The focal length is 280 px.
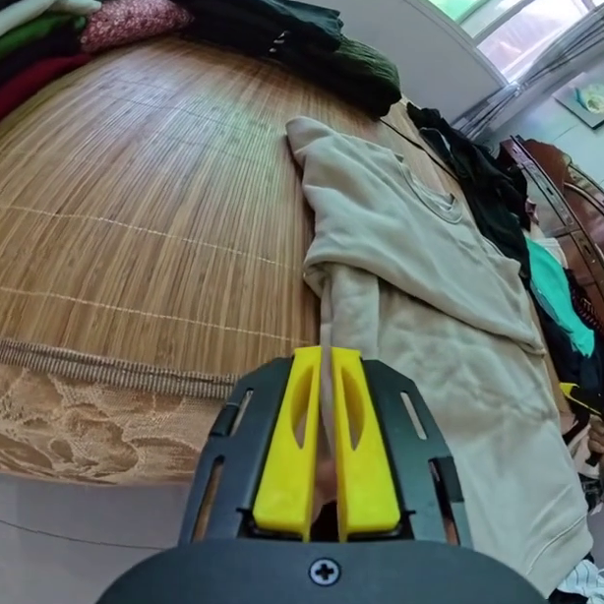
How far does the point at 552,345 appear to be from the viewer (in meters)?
1.337

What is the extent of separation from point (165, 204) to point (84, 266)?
0.199 meters

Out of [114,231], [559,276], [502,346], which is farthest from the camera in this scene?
[559,276]

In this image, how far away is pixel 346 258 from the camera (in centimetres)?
55.4

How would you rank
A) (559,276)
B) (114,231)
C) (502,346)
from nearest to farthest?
(114,231), (502,346), (559,276)

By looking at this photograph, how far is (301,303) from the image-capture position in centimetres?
53.2

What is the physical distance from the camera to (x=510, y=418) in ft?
2.180

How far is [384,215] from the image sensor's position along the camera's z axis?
72.5 cm

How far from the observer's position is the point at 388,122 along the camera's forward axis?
1605 millimetres

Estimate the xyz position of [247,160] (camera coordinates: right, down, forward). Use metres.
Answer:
(-0.144, -0.372, 0.687)

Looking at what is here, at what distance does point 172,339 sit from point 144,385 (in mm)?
79

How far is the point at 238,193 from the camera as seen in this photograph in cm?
60.8

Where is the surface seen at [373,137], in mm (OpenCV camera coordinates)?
(337, -848, 1274)

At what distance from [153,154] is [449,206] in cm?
123.5

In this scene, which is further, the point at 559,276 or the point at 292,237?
the point at 559,276

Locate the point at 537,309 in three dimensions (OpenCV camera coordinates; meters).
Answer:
(1.609, -0.030, 1.491)

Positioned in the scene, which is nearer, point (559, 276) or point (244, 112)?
point (244, 112)

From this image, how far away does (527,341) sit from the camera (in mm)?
923

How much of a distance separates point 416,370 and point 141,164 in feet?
2.504

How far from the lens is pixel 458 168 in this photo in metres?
1.804

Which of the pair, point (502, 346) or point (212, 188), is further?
point (502, 346)

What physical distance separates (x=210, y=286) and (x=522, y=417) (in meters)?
1.013

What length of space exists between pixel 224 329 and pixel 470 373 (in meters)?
0.647
